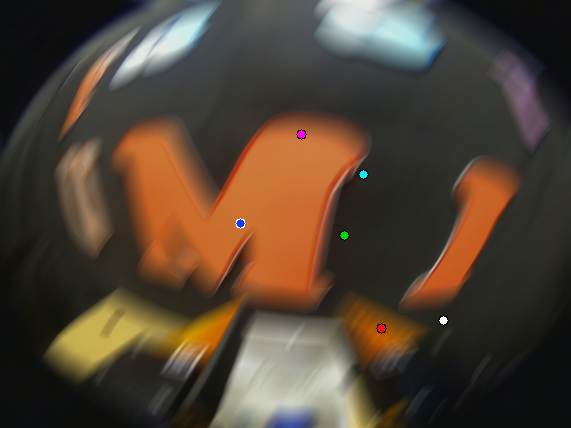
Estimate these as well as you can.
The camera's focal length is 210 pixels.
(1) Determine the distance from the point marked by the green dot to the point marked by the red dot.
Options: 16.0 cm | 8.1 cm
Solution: 16.0 cm
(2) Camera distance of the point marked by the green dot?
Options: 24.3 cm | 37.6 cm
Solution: 24.3 cm
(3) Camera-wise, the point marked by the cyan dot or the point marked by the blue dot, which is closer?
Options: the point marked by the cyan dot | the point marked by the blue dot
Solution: the point marked by the cyan dot
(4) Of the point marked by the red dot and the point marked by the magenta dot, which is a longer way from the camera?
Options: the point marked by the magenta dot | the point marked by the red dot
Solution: the point marked by the magenta dot
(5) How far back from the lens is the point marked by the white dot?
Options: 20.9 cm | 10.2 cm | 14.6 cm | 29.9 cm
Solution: 29.9 cm
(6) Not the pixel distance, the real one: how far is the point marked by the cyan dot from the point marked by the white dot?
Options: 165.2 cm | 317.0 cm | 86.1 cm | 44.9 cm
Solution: 44.9 cm
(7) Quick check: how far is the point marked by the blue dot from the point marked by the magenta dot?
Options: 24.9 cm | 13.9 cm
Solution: 13.9 cm
